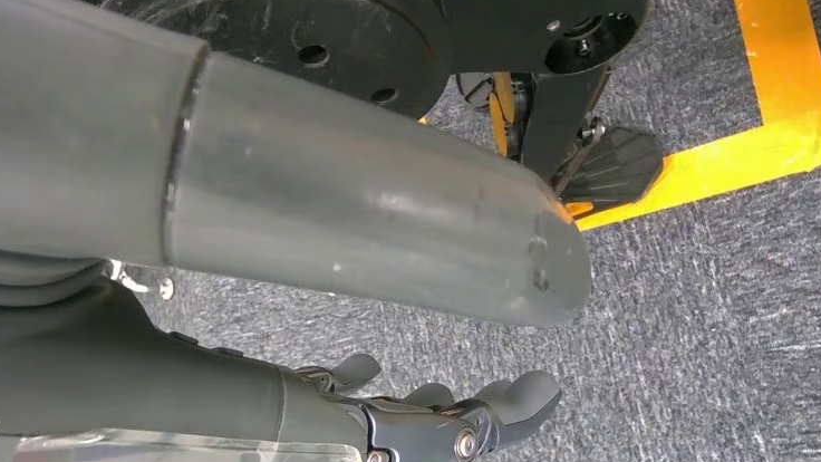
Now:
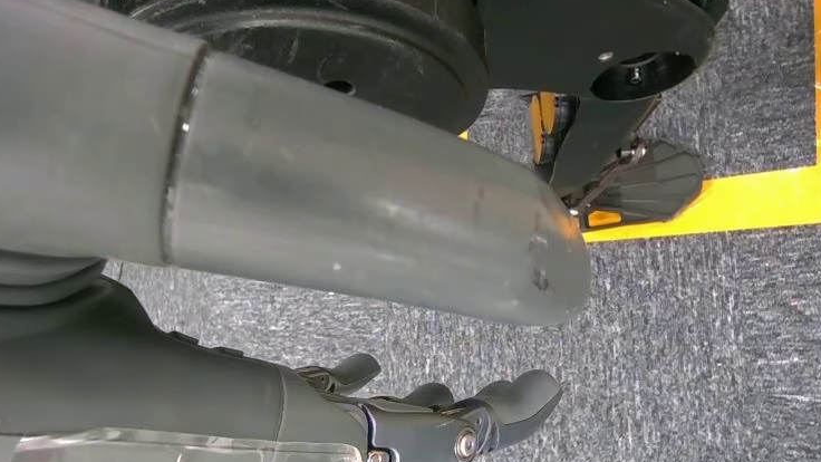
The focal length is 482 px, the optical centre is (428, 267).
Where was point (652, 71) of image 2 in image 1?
[598, 41]
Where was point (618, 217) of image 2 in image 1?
[590, 205]
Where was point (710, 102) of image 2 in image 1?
[654, 84]
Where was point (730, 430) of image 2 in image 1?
[737, 392]
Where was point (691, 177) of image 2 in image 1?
[651, 157]
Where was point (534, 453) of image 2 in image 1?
[551, 455]
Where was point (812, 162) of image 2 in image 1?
[759, 123]
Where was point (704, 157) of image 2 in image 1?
[659, 136]
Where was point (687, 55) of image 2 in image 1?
[628, 16]
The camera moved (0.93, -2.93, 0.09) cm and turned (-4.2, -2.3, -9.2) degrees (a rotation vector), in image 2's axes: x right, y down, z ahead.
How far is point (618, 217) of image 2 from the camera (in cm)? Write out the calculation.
Same point in image 1: (590, 205)
Lens distortion: small
Corrected for the turn = (590, 205) rotated by (4.2, 2.3, 9.2) degrees = (625, 197)
Parallax in y = 197 − 217 = -20 px
Pixels from centre = 197 − 267 = -70 px
Depth = (focal length × move down − pixels from centre × move ahead) ÷ parallax = (482 × (-2.93) − (-70) × 0.09) ÷ (-20) = (-1412.26 − (-6.3)) ÷ (-20) = -1405.96 ÷ (-20) = 70.3 cm
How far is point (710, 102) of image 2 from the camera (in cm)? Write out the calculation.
Same point in image 1: (654, 84)
Lens distortion: small
Corrected for the turn = (654, 84) rotated by (4.2, 2.3, 9.2) degrees = (716, 81)
Parallax in y = 81 − 102 = -21 px
Pixels from centre = 81 − 267 = -186 px
Depth = (focal length × move down − pixels from centre × move ahead) ÷ parallax = (482 × (-2.93) − (-186) × 0.09) ÷ (-21) = (-1412.26 − (-16.74)) ÷ (-21) = -1395.52 ÷ (-21) = 66.5 cm
